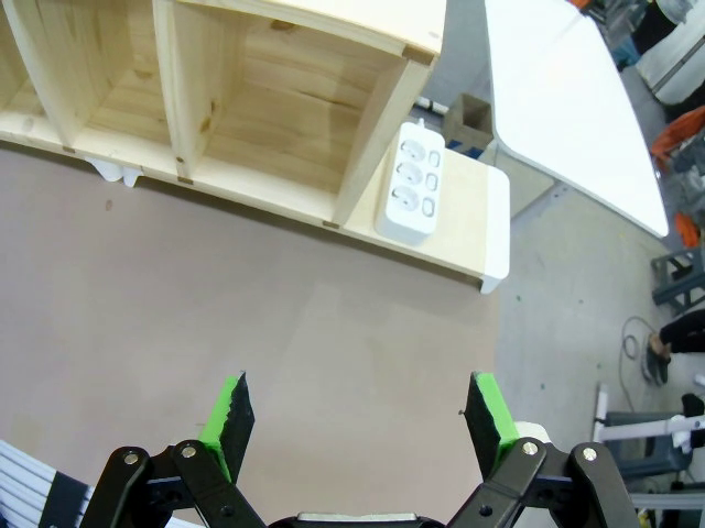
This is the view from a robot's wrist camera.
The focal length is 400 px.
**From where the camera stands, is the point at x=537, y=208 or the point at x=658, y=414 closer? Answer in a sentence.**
Out of the point at x=537, y=208 and the point at x=658, y=414, closest to the camera is the point at x=537, y=208.

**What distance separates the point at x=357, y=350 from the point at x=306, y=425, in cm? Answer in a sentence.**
The straight-line distance between the point at x=357, y=350 and the point at x=306, y=425 is 11.5 centimetres.

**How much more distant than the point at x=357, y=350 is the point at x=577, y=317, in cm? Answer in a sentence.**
The extra depth of the point at x=577, y=317 over the point at x=357, y=350 is 129.8 centimetres.

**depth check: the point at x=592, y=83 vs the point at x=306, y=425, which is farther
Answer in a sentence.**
Looking at the point at x=592, y=83 and the point at x=306, y=425, the one further back is the point at x=592, y=83.

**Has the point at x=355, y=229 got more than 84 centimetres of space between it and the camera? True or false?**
false

